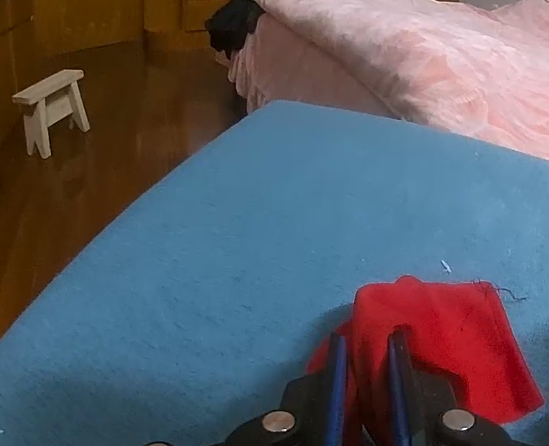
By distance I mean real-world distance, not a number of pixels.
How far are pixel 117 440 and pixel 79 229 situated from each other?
41.11 inches

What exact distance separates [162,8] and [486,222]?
295.7 cm

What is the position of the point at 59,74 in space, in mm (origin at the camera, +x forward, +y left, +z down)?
(1397, 919, -598)

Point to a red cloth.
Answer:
(445, 345)

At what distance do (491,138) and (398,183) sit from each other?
0.669ft

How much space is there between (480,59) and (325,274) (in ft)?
1.56

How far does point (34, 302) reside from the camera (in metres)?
0.19

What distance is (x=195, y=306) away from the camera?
0.19 metres

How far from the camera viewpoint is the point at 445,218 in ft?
0.81

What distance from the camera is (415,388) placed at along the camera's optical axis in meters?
0.08

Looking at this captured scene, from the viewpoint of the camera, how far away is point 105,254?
0.22m

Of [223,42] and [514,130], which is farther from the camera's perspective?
[223,42]

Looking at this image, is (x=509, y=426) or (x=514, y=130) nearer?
(x=509, y=426)

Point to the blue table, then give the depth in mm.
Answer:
[236,240], 227 mm

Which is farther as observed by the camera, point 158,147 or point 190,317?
point 158,147

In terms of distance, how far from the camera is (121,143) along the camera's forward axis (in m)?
1.47

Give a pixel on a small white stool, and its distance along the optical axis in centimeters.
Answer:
(53, 110), 138.1 centimeters

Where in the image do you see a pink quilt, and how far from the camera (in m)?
(497, 71), 0.480 m

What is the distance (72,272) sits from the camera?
0.670 ft

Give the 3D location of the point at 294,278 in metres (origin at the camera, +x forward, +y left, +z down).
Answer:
(0.204, -0.010, 0.028)

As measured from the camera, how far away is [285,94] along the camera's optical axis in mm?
1005
